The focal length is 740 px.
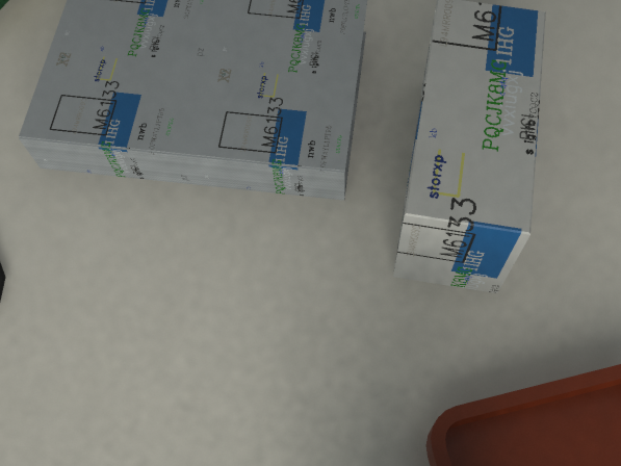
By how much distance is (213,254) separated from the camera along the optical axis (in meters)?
0.437

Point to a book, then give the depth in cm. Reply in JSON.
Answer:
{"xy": [201, 84], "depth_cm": 44.5}

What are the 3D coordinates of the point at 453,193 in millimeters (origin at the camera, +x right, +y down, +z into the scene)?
(69, -19, 356)

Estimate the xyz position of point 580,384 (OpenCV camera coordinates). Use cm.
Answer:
(13.9, 7.8, 37.6)

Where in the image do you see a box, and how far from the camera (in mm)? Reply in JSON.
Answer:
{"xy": [473, 147], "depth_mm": 367}

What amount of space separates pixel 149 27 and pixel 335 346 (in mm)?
227

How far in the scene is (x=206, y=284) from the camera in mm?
429

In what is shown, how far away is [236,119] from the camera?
0.434 m

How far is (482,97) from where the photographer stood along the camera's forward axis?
1.243 feet

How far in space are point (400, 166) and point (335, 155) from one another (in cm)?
5.5

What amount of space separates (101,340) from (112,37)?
184mm

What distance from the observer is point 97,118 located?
1.434 ft

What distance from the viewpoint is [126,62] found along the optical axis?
1.486 ft

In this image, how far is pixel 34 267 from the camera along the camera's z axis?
0.437m

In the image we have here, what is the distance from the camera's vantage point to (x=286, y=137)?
427mm
